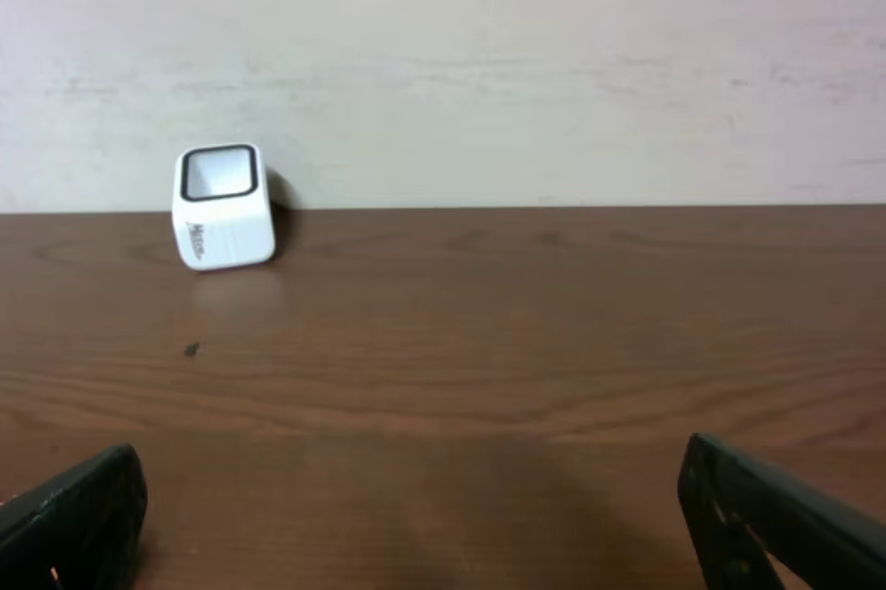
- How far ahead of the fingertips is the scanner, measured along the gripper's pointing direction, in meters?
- 0.390 m
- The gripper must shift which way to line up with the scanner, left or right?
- Left
